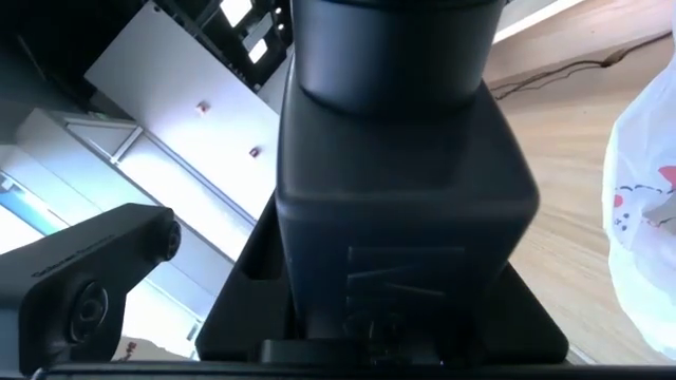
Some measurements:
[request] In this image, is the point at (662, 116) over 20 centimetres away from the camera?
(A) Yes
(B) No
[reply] A
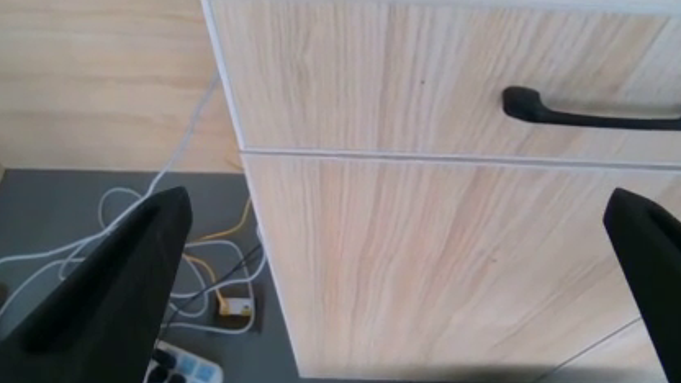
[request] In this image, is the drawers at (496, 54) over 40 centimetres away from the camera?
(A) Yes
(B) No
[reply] B
